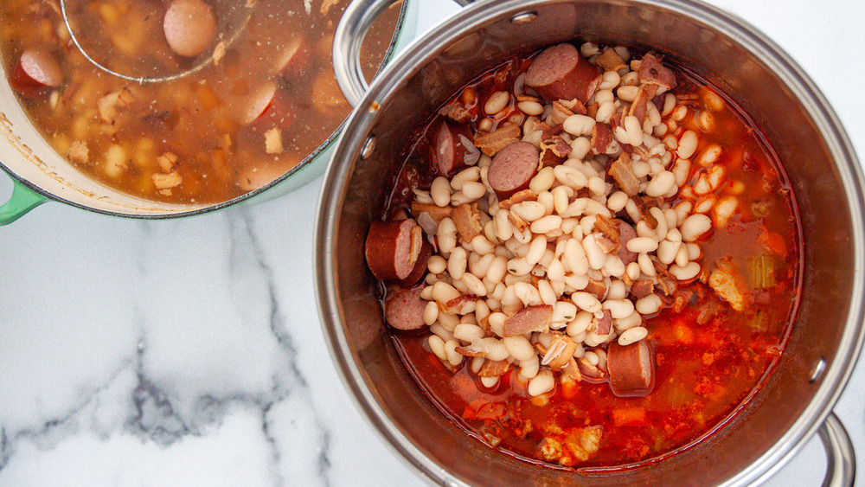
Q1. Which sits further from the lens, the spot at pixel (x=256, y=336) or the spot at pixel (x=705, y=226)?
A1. The spot at pixel (x=256, y=336) is the farther one.

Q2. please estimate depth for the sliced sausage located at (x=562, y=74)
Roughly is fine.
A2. 41 centimetres, roughly.

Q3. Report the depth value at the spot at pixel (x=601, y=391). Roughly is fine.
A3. Estimated at 43 centimetres.

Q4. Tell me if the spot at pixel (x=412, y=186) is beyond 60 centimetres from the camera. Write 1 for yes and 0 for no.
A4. 0

